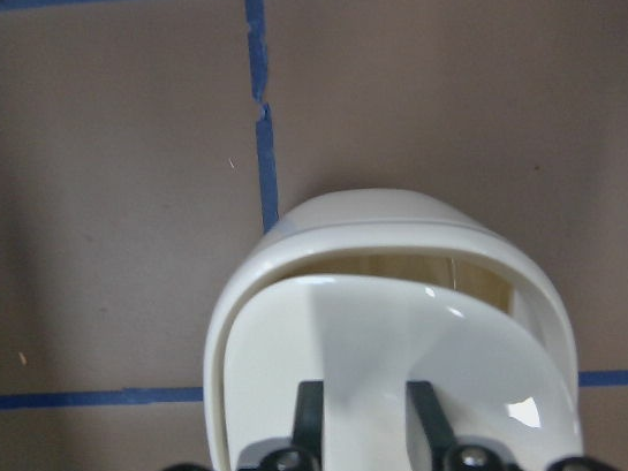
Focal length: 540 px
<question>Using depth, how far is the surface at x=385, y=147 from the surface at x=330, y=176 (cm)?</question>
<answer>4 cm</answer>
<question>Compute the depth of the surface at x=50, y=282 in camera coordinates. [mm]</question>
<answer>327 mm</answer>
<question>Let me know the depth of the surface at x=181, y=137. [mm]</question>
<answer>302 mm</answer>
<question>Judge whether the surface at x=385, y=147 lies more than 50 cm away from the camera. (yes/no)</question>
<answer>no</answer>
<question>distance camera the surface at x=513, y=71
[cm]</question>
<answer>29 cm</answer>
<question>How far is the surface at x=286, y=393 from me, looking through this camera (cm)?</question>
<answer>19 cm</answer>
